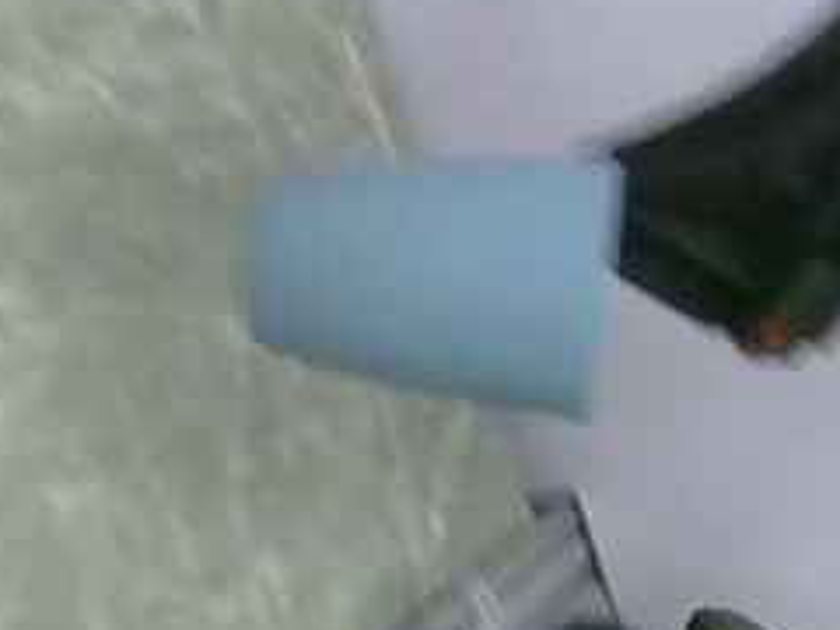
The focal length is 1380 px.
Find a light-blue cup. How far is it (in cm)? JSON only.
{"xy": [453, 278], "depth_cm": 38.0}
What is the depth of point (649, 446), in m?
0.85
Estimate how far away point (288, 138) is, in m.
0.70
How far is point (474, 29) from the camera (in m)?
0.82
